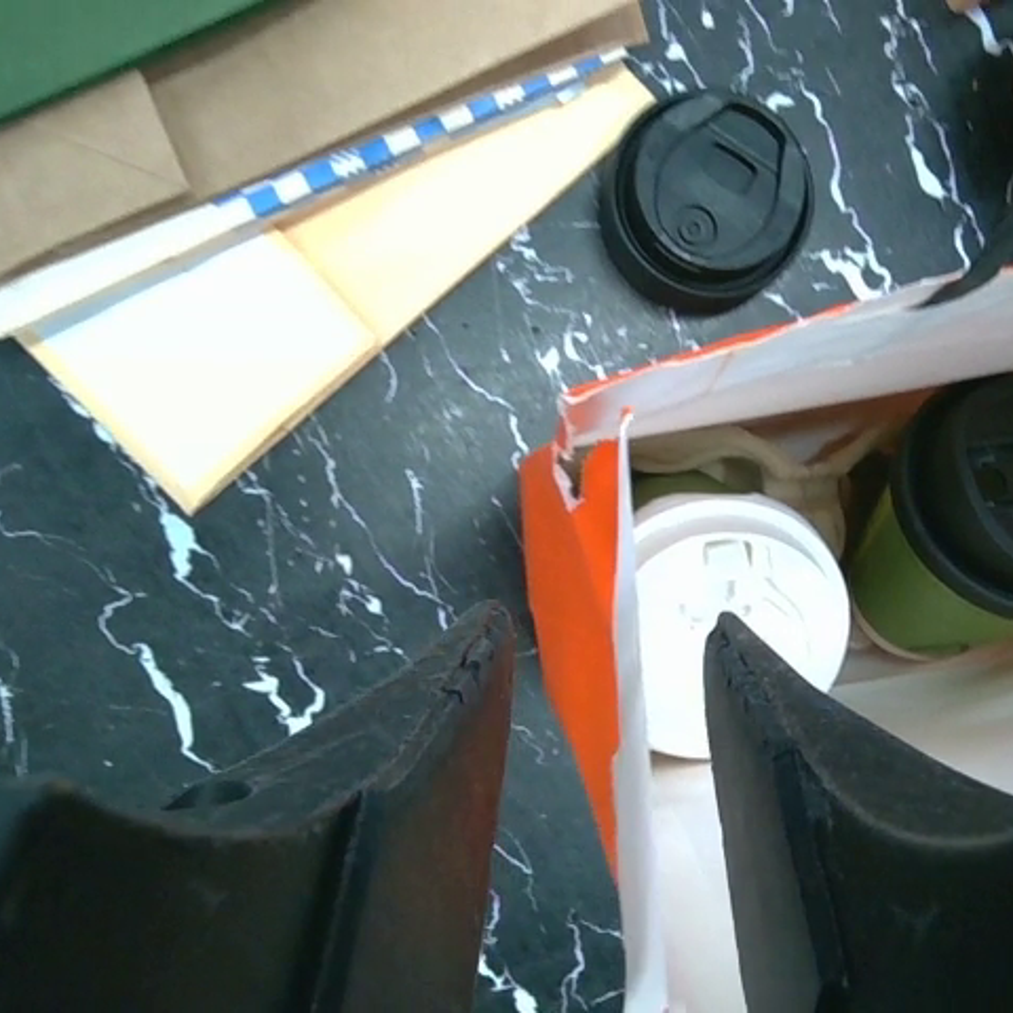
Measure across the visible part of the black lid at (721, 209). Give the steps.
True size ≈ 8.4 cm
Endpoints: (616, 157), (799, 248)
Size in the image = √((799 - 616)² + (248 - 157)²) = 204 px
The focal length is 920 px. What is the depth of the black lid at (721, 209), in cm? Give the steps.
Depth = focal length × true size / size in the image = 920 × 8.4 / 204 = 37.9 cm
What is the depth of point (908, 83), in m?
0.417
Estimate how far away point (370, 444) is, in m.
0.391
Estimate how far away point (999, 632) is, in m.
0.306
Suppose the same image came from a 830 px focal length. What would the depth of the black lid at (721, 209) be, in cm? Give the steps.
Depth = focal length × true size / size in the image = 830 × 8.4 / 204 = 34.2 cm
